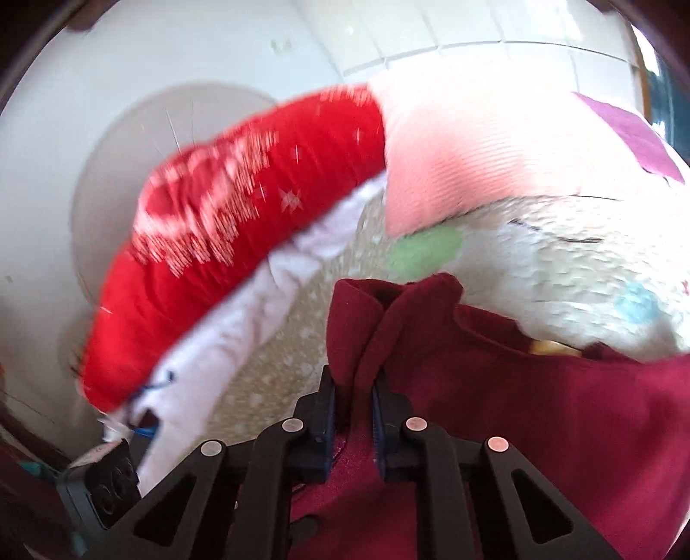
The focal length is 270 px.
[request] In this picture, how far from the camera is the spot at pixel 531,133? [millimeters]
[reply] Its depth is about 209 mm.
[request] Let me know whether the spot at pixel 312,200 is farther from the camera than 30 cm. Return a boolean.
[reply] true
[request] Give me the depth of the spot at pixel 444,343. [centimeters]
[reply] Depth: 16.7 cm.
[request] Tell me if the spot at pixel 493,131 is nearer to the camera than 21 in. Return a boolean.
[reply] true
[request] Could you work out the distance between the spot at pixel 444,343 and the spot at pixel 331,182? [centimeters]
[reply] I'd say 34.8 cm.
